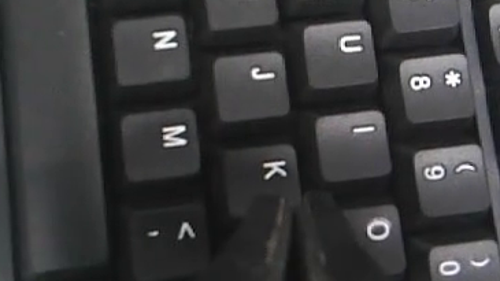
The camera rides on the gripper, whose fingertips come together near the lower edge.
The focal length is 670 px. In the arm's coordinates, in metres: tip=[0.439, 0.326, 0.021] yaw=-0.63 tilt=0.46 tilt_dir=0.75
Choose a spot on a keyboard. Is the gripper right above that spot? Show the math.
Keyboard: pixel (186, 3)
Going straight down, the gripper lands at: (286, 267)
Offset right in the image ≈ -0.022 m
Offset up in the image ≈ 0.052 m
Image right, in the arm's axes = (cos(yaw), sin(yaw)) = (cos(-0.63), sin(-0.63)) = (0.808, -0.589)
Image up, in the arm's axes = (-sin(yaw), cos(yaw)) = (0.589, 0.808)
Move = offset right × image right + offset up × image up = -0.022 × (0.808, -0.589) + 0.052 × (0.589, 0.808) = (0.013, 0.055) m
Goal = tip + move = (0.439, 0.326) + (0.013, 0.055) = (0.452, 0.381) m
Distance to move = √(0.013² + 0.055²) = 0.057 m
Lined up (within 0.02 m)? 0.057 ≥ 0.02, so no
